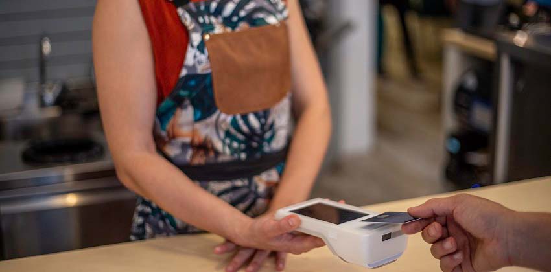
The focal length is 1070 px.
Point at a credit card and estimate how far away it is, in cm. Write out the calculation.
Location: (391, 218)
Edge pixels: (362, 220), (420, 218)
Size in pixels = sqrt((420 - 362)^2 + (220 - 218)^2) = 58 px
True size ≈ 7.3 cm
Distance from the camera = focal length * true size / size in pixels = 1070 * 7.3 / 58 = 134.7 cm
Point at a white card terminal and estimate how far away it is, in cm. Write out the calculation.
Location: (349, 232)
Edge pixels: (281, 208), (402, 252)
Size in pixels = sqrt((402 - 281)^2 + (252 - 208)^2) = 129 px
True size ≈ 16.4 cm
Distance from the camera = focal length * true size / size in pixels = 1070 * 16.4 / 129 = 136.0 cm
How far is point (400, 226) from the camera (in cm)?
135.6
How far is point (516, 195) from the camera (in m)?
1.67
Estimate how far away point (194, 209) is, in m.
1.53
